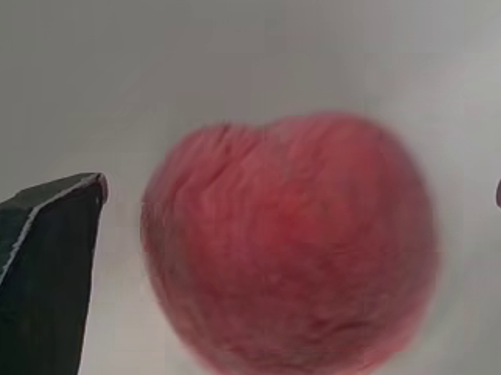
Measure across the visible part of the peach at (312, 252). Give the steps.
Actual size ≈ 5.4 cm
Endpoints: (148, 270), (437, 239)
Size in pixels = √((437 - 148)² + (270 - 239)²) = 291 px
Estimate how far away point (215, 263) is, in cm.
10.2
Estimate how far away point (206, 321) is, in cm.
10.4
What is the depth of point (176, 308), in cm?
10.8
